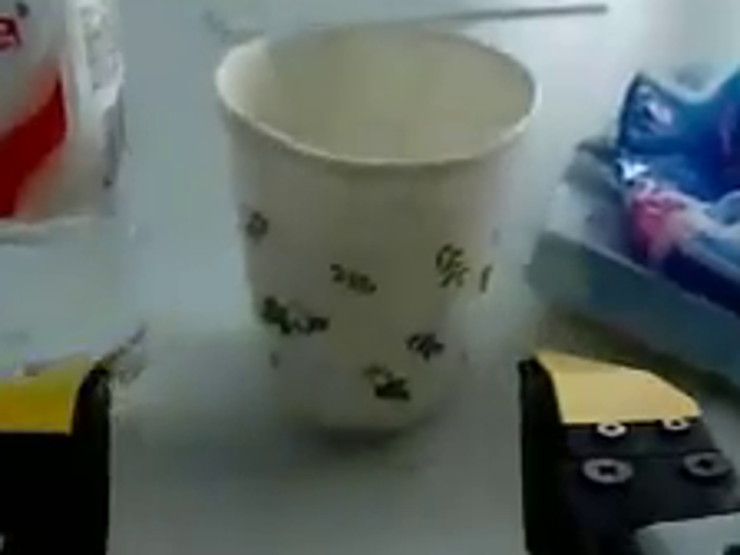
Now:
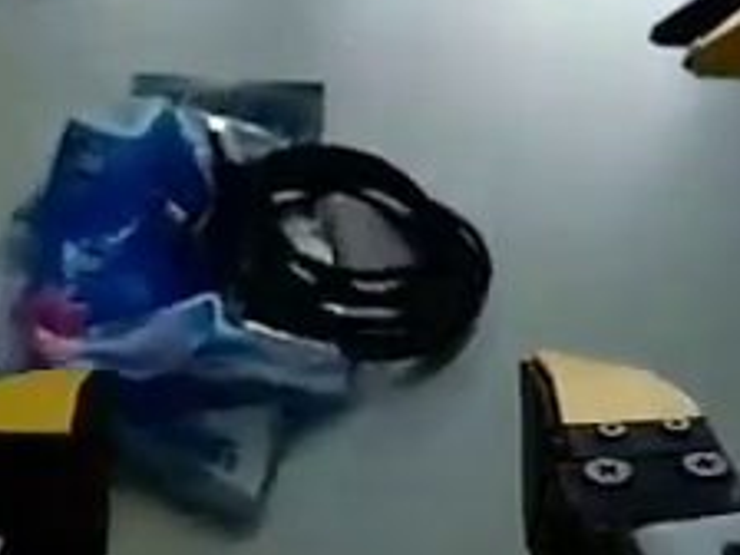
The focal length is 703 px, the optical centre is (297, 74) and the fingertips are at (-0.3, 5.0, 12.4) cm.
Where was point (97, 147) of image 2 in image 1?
[665, 101]
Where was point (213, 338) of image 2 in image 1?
out of view
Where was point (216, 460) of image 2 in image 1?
out of view
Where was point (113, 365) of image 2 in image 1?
[719, 256]
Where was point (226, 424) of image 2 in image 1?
out of view
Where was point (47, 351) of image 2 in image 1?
[650, 235]
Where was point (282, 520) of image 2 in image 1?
out of view
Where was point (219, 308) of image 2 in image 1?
out of view
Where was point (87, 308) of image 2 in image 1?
[692, 204]
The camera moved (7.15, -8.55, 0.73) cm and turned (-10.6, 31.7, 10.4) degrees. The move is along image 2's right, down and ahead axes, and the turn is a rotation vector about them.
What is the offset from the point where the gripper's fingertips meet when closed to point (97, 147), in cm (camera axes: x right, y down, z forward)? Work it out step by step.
Same point in image 1: (665, 101)
Lens distortion: noticeable, but triangulation still works here
Corrected for the turn = (665, 101) rotated by (10.6, -31.7, -10.4) degrees = (238, -55)
Parallax in y = -55 - 147 = -202 px
Pixels from centre = -55 - 74 = -129 px
Depth = (focal length * move down - pixels from centre * move ahead) / parallax = (703 * (-8.55) - (-129) * 0.73) / (-202) = (-6010.65 - (-94.17)) / (-202) = -5916.48 / (-202) = 29.3 cm
Right of the camera ~ -8.6 cm
Down from the camera ~ 3.1 cm
From the fingertips = (right, down, depth) - fingertips = (-8.6, 3.1, 29.3) - (-0.3, 5.0, 12.4) = (-8.3, -1.9, 16.9) cm
Would closing now pinch that exact spot? no
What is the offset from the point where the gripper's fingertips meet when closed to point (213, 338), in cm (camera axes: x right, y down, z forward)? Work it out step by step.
Same point in image 1: out of view, so can't triangulate
Estimated depth ~ 19.9 cm
Right of the camera ~ -2.5 cm
Down from the camera ~ 7.9 cm
From the fingertips = (right, down, depth) - fingertips = (-2.5, 7.9, 19.9) - (-0.3, 5.0, 12.4) = (-2.2, 2.9, 7.5) cm
Would closing now pinch that exact spot? no
